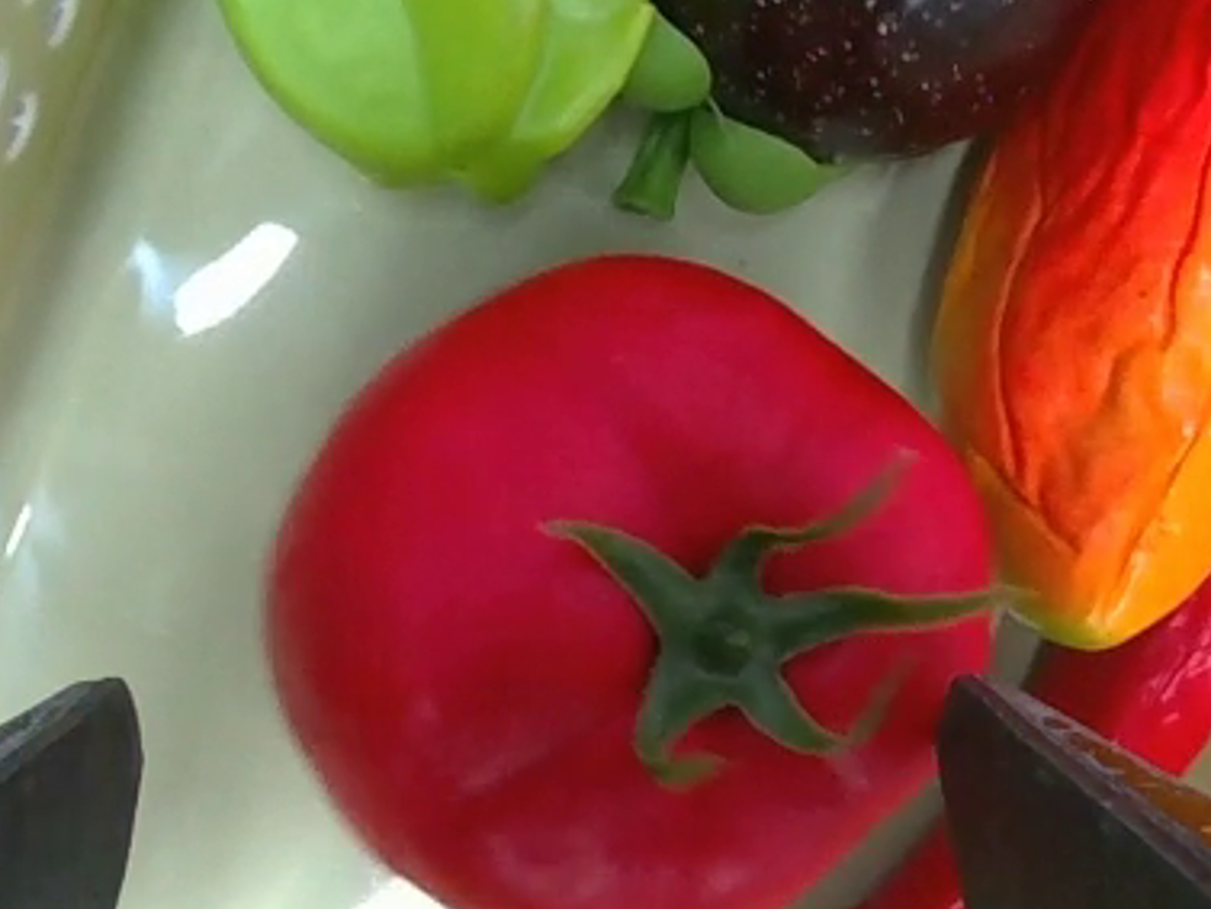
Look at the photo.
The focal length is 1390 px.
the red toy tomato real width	7.5 centimeters
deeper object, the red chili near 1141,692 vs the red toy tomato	the red chili
